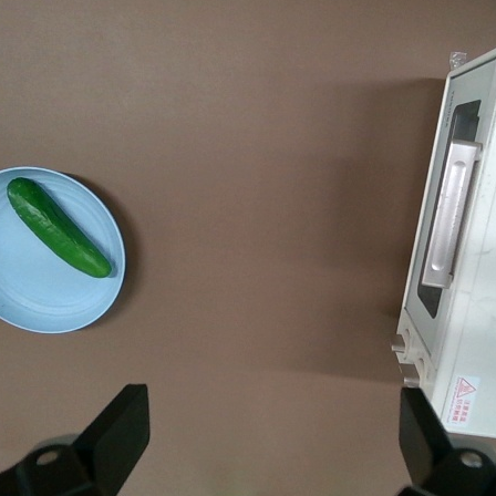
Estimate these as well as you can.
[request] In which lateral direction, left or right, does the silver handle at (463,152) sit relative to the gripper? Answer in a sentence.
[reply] Measured against the claw, the silver handle at (463,152) lies right.
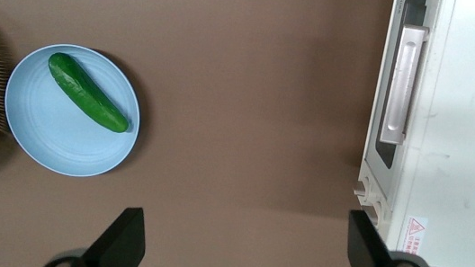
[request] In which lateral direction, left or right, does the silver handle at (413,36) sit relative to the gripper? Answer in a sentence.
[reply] Measured against the claw, the silver handle at (413,36) lies right.
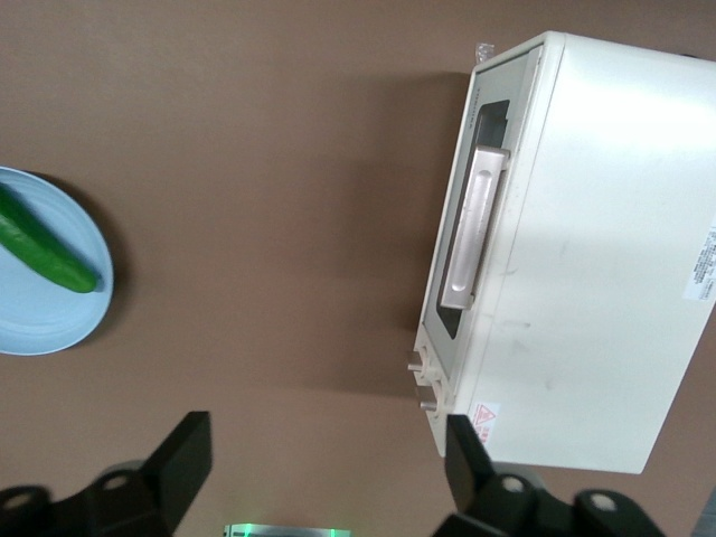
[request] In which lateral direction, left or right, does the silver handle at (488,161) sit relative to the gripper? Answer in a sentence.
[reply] Measured against the claw, the silver handle at (488,161) lies right.
